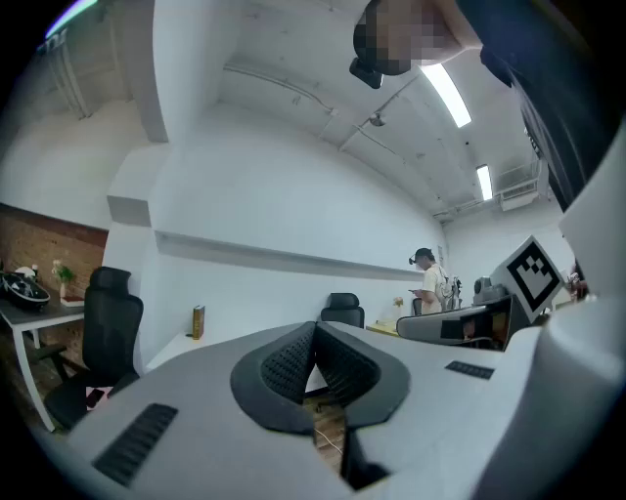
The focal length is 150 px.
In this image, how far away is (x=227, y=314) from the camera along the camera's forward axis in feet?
3.37

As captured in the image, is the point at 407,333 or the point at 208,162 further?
the point at 208,162

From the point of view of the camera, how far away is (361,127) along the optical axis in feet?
4.92

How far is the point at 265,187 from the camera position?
123.0cm

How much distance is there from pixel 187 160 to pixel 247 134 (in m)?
0.67

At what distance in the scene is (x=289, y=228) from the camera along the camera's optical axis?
4.166ft

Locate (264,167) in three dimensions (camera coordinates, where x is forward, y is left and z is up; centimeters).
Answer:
(125.6, 46.8, 77.2)

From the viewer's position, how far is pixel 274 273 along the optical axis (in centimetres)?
128.2

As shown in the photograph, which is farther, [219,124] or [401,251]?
[401,251]

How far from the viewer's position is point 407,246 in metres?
2.28

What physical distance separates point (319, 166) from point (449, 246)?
4.63 metres

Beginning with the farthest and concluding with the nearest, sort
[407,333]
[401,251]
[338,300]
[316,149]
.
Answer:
[401,251]
[316,149]
[338,300]
[407,333]

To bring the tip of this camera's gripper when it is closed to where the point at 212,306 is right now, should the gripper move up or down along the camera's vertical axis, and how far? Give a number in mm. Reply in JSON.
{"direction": "down", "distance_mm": 398}

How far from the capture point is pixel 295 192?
137.4 centimetres

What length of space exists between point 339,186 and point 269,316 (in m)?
1.62

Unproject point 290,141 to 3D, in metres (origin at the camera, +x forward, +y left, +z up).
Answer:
(1.474, 0.267, 1.249)

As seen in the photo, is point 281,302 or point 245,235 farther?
point 281,302

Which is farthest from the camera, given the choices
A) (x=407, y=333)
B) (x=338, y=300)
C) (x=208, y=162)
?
(x=338, y=300)

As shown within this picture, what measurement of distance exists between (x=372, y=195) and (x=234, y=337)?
235.5 centimetres

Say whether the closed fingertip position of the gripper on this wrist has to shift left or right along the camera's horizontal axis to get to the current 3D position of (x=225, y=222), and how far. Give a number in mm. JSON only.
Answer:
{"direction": "left", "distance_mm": 680}

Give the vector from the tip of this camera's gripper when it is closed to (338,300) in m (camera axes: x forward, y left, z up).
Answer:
(1.348, -0.247, -0.477)

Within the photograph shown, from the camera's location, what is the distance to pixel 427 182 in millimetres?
2412

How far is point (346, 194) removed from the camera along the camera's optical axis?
1.74 m

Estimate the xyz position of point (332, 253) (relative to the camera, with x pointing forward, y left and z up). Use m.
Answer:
(1.446, -0.177, -0.045)

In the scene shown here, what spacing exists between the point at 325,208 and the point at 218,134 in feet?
4.35

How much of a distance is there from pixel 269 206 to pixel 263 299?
802mm

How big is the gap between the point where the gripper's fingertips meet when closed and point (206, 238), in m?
1.14
